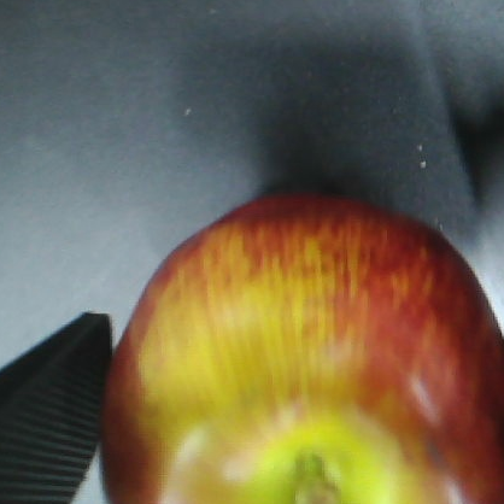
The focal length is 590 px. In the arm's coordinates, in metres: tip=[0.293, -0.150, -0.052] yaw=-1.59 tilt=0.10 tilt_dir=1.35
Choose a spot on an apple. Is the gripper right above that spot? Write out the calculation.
Apple: at (312, 368)
Where the gripper would land: (330, 361)
Error right in the image ≈ 0.000 m
Error up in the image ≈ 0.018 m
Image right, in the arm's axes = (cos(yaw), sin(yaw)) = (cos(-1.59), sin(-1.59)) = (-0.019, -1.000)
Image up, in the arm's axes = (-sin(yaw), cos(yaw)) = (1.000, -0.019)
Move = error right * image right + error up * image up = 0.000 * (-0.019, -1.000) + 0.018 * (1.000, -0.019) = (0.018, 0.000) m
Target = tip + move = (0.293, -0.150) + (0.018, 0.000) = (0.311, -0.150) m
Distance to move = sqrt(0.018^2 + 0.000^2) = 0.018 m
Lined up (within 0.02 m)? 0.018 < 0.02, so yes
